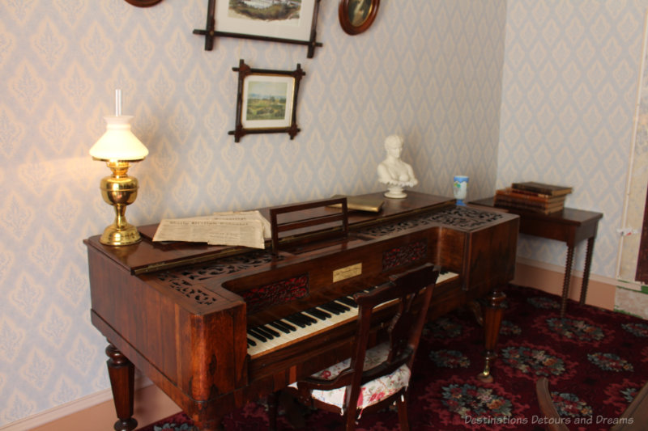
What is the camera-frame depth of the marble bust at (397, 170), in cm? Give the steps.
Edge pixels: (385, 138), (406, 197)
Actual size parallel to the image plane ≈ 36.0 cm
Size in the image = √((406 − 385)² + (197 − 138)²) = 63 px
Focal length ≈ 550 px
Distance from the camera = focal length × actual size / size in the image = 550 × 36.0 / 63 = 314.3 cm
